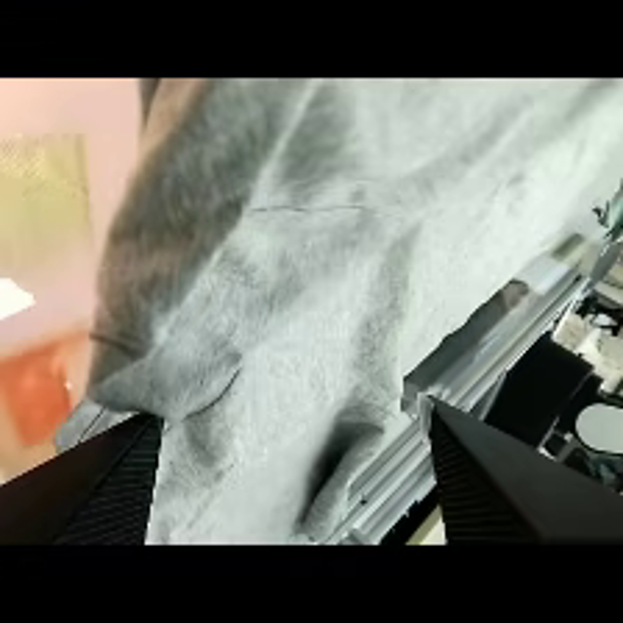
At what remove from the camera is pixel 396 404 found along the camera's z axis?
1.343ft

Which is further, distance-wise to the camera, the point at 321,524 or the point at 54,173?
the point at 321,524

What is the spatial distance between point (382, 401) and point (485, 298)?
6.92 inches

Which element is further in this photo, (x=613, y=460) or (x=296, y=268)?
(x=613, y=460)

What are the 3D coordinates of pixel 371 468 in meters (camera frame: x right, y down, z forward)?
(0.075, 0.137, 0.622)

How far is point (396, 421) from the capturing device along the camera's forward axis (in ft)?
1.380

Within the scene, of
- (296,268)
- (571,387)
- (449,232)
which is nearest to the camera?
(296,268)

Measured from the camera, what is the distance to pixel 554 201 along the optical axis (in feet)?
1.769

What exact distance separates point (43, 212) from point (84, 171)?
0.58 inches

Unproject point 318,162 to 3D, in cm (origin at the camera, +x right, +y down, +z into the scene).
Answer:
(1.0, -5.6, 23.4)

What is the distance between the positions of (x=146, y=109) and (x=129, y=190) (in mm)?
23

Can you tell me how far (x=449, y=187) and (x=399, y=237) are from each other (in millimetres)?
43

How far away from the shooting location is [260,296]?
25.4 cm

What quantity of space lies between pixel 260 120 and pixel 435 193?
161mm

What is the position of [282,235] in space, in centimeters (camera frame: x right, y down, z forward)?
(-0.3, -3.2, 24.4)

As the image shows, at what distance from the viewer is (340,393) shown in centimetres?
38.2

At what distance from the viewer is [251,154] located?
19.7 centimetres

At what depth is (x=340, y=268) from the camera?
0.294 metres

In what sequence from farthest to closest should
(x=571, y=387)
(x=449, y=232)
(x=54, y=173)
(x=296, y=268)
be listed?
(x=571, y=387) > (x=449, y=232) > (x=296, y=268) > (x=54, y=173)

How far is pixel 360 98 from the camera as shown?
0.231 metres

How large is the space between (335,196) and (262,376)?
0.285 feet

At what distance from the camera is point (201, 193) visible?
0.622 feet

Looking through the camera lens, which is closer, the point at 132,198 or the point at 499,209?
the point at 132,198
